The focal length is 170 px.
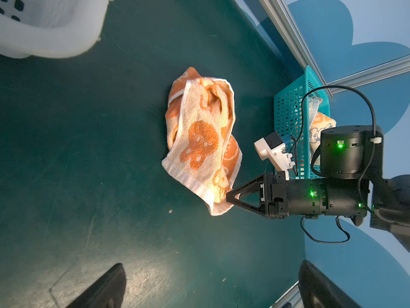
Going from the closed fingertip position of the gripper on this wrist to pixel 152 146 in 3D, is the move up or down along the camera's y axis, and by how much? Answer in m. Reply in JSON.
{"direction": "up", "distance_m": 0.063}

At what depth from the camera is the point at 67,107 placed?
188mm

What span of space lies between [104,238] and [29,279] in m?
0.062

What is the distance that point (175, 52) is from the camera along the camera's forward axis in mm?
282

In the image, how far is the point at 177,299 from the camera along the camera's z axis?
0.261 m

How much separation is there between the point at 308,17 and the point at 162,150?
1.619ft

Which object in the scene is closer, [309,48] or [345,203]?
[345,203]

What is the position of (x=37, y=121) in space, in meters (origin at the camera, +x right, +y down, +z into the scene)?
(-0.159, -0.029, 0.172)

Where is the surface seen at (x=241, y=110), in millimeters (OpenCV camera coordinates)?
(86, -93, 397)

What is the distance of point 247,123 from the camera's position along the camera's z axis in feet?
1.341

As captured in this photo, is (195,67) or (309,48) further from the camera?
(309,48)

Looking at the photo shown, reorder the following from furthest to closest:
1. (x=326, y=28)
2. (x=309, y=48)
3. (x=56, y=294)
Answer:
(x=309, y=48) > (x=326, y=28) > (x=56, y=294)

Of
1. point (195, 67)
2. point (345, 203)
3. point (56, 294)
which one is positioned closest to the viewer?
point (56, 294)

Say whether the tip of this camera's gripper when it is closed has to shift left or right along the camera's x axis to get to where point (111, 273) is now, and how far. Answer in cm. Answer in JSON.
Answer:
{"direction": "left", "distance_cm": 4.8}

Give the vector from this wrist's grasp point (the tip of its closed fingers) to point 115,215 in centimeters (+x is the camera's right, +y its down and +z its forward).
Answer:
(-11.1, 1.6, 11.9)

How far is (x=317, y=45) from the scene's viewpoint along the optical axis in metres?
0.506

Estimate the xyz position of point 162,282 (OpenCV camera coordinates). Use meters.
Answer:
(-0.061, 0.173, 0.246)

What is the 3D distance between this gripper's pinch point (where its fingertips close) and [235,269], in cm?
32.1

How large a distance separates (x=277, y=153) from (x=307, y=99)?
21.4 centimetres

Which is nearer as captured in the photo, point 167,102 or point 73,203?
point 73,203

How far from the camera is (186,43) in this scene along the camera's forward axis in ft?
0.979

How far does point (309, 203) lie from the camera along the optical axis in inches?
9.33

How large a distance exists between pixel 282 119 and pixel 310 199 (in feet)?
0.930

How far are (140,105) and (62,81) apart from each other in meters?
0.079

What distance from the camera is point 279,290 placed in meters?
0.486

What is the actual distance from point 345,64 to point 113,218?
29.51 inches

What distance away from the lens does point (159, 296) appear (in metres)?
0.243
